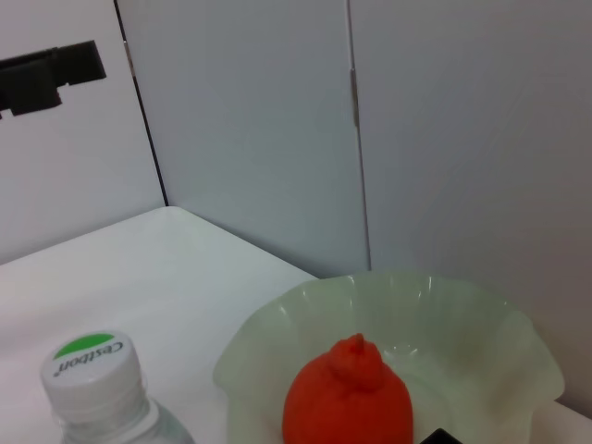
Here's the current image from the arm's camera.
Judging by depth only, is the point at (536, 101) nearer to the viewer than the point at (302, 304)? yes
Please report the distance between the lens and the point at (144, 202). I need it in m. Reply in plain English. The z-distance from the camera to the point at (144, 202) is 0.799 m.
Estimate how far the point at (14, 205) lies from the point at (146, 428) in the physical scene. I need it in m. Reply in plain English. The estimated distance from the point at (14, 205) to the point at (146, 428) is 0.578 m.
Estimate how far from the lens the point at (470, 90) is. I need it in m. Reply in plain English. Seen from the camera, the point at (470, 90) lies at a depth of 0.366 m.
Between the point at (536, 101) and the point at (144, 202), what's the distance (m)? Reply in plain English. From the point at (536, 101) to the point at (144, 202) it is 0.591 m.
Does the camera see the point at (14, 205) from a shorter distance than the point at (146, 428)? no
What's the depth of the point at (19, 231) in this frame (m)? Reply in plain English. Looking through the camera, the point at (19, 231) is about 0.704 m away.
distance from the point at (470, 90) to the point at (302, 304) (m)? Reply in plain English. The direct distance between the point at (470, 90) and the point at (302, 304) works out to 0.198 m.
